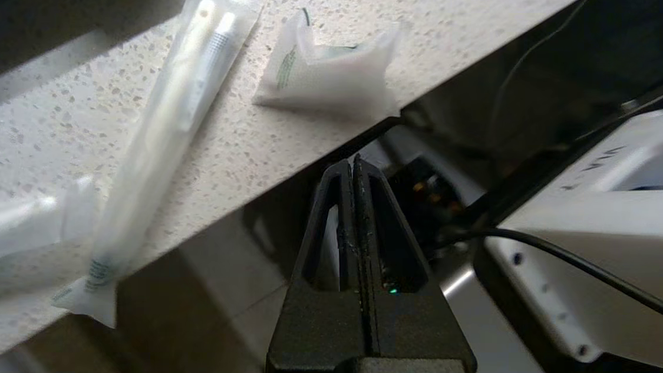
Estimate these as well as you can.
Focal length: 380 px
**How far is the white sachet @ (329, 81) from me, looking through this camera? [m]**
0.250

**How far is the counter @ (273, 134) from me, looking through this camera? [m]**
0.247

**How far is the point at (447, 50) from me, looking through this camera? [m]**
0.271

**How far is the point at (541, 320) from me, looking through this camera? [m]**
0.316

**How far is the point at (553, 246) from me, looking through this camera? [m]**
0.280

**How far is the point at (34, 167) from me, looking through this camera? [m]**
0.216

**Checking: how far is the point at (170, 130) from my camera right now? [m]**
0.231

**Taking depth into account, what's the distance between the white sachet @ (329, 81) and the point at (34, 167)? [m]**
0.182

